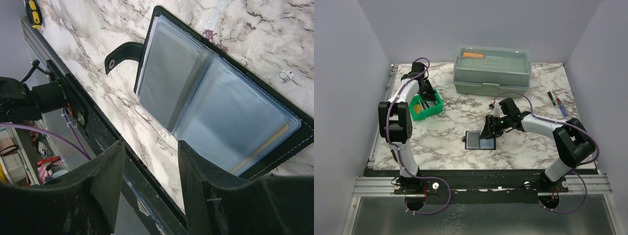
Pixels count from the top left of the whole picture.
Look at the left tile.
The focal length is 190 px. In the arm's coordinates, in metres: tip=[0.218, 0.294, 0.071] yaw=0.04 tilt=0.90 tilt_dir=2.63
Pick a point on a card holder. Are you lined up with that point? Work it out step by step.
Card holder: pixel (216, 122)
Spot straight below the gripper: (189, 124)
Offset right in the image: about 0.027 m
Offset up in the image: about 0.012 m
Image right, in the arm's axes = (cos(yaw), sin(yaw)) = (cos(0.04), sin(0.04)) = (0.999, 0.040)
Image up, in the arm's axes = (-sin(yaw), cos(yaw)) = (-0.040, 0.999)
Move = offset right * image right + offset up * image up = 0.027 * (0.999, 0.040) + 0.012 * (-0.040, 0.999) = (0.026, 0.013) m
Target = tip + move = (0.218, 0.294) + (0.026, 0.013) = (0.244, 0.307) m
Distance to move = sqrt(0.026^2 + 0.013^2) = 0.029 m
Lined up (within 0.02 m)? 0.029 >= 0.02, so no
